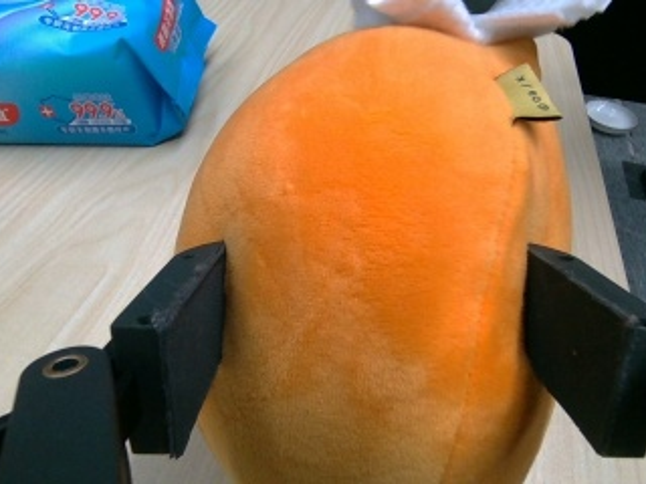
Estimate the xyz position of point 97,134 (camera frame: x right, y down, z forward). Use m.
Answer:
(-0.123, -0.059, 0.240)

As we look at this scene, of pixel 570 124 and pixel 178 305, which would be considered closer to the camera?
pixel 178 305

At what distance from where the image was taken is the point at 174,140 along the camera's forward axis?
25.6 centimetres

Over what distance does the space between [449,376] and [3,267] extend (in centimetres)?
20.2

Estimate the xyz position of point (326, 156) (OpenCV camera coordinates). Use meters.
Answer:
(0.001, -0.016, 0.084)

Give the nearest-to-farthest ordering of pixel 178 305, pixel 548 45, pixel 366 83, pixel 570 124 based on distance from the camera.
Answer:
1. pixel 178 305
2. pixel 366 83
3. pixel 570 124
4. pixel 548 45

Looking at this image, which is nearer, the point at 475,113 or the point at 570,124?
the point at 475,113

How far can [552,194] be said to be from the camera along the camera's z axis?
99 millimetres

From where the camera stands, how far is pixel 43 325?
0.575 ft

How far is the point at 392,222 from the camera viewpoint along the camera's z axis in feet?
0.256

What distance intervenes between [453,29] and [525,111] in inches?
1.80

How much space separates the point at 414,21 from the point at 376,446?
0.365 ft

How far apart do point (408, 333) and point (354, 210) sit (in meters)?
0.024

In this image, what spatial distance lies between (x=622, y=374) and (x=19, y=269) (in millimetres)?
219

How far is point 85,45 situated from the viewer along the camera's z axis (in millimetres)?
208

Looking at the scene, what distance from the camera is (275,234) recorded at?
0.273 ft

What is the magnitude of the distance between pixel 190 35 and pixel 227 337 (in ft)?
0.805

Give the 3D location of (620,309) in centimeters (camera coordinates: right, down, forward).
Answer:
(4.5, 1.0, 6.4)

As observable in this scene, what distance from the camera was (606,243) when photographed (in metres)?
0.216

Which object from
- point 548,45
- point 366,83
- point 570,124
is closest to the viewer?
point 366,83

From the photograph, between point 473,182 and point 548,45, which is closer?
point 473,182

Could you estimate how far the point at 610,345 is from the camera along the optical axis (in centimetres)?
6.5

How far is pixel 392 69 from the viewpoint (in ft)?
0.317
